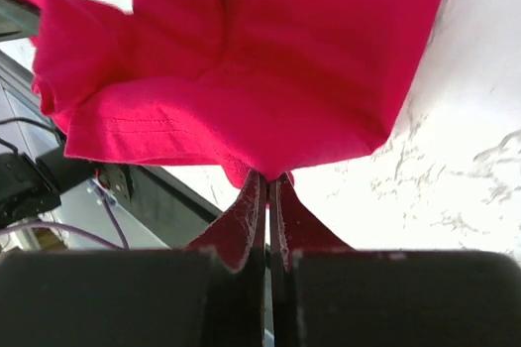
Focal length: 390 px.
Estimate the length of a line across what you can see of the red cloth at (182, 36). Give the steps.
True span ≈ 20.1 cm
Edges: (38, 36), (427, 36)
Span in the image = 427 - 38 = 389 px
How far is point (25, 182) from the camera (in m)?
0.474
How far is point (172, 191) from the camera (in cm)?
46.0
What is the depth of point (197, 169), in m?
0.394
